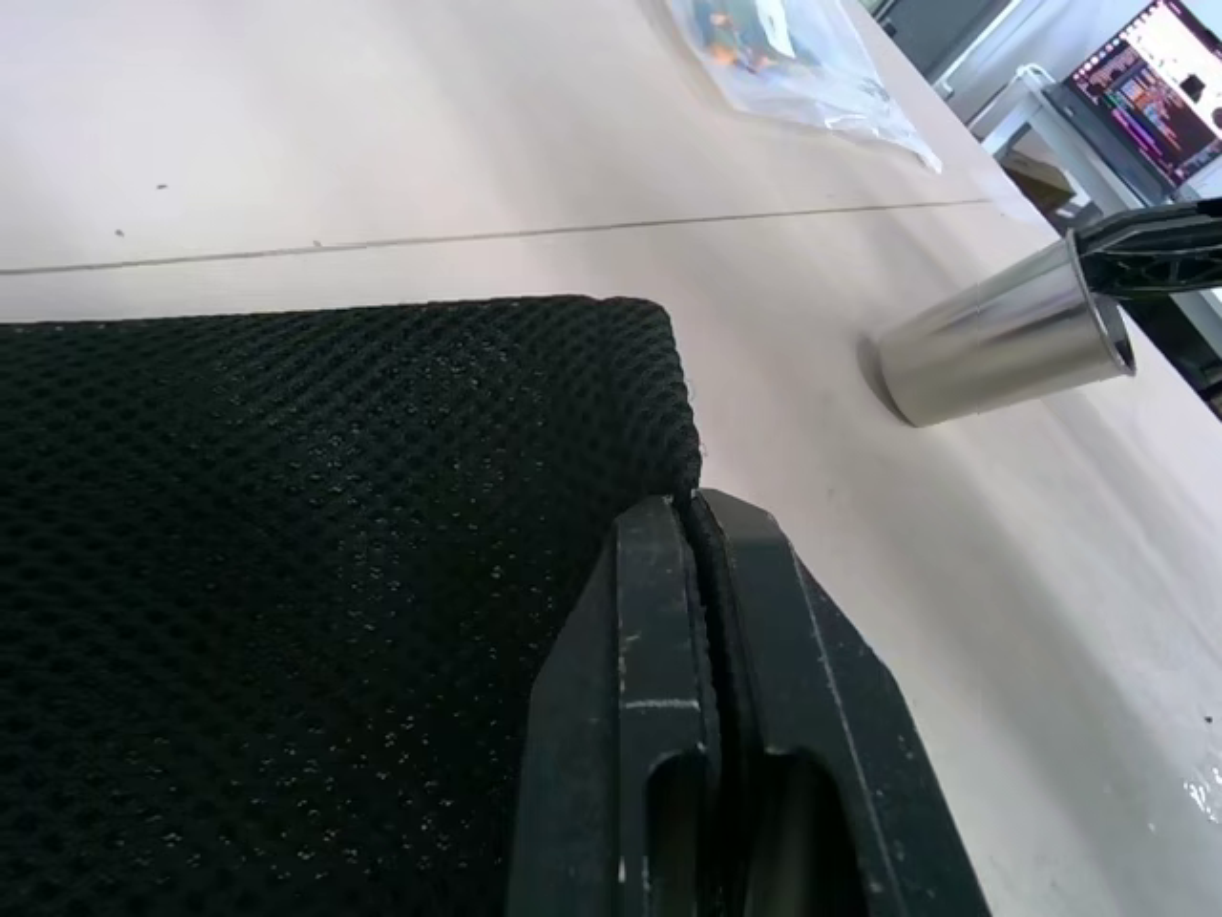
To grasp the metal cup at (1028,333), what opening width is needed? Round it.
4 cm

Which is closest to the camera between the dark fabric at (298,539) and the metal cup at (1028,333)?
the dark fabric

